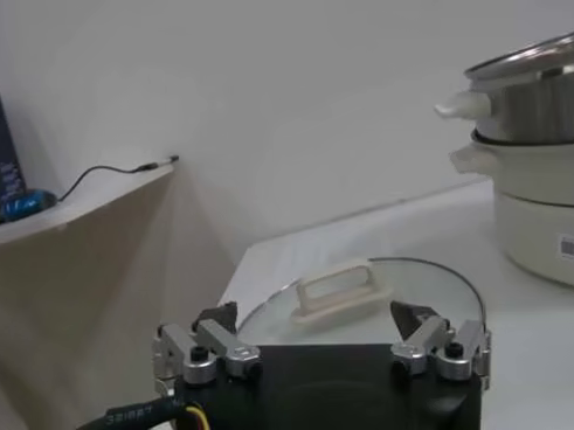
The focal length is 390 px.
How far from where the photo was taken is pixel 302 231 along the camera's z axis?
0.776 meters

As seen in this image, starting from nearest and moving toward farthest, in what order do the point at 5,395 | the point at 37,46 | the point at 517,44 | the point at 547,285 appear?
the point at 547,285 → the point at 517,44 → the point at 37,46 → the point at 5,395

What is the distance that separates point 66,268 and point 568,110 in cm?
95.2

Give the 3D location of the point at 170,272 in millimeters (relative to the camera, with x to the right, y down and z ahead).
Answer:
(-259, 128, 854)

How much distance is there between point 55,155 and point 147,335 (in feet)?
1.471

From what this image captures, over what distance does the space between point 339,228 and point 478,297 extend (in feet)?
1.148

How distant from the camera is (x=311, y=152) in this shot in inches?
29.21

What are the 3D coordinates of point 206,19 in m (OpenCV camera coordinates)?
(-0.144, -0.351, 0.691)

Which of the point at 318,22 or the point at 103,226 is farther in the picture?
the point at 103,226

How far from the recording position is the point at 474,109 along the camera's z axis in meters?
0.375

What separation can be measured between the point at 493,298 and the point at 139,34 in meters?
0.718

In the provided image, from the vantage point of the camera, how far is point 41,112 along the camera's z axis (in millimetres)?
781

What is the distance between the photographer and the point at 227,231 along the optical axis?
0.811m

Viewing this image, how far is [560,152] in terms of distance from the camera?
1.009 feet

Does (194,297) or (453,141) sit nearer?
(453,141)

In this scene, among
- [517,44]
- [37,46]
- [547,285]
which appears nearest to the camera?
[547,285]

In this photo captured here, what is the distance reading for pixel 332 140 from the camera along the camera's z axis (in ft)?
2.396

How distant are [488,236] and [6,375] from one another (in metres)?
1.174

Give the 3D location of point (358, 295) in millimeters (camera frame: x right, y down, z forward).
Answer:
(78, 88, 420)

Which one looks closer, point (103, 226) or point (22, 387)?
point (103, 226)

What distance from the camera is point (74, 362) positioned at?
95.8 cm

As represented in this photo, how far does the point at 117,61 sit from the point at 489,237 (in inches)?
28.00

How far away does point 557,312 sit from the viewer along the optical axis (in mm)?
340
